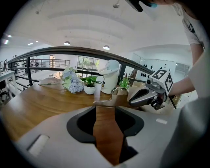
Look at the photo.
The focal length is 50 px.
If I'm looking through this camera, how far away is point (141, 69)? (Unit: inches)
It's about 24.2 inches away.

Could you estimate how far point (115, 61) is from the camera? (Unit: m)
Maybe 0.237 metres.

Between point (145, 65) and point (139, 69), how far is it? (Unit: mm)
My estimate is 3988 millimetres.

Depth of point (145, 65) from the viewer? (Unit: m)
Maybe 3.249 metres.

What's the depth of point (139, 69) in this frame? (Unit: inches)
The camera is 23.8 inches from point (139, 69).

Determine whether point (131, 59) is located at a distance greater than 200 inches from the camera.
no

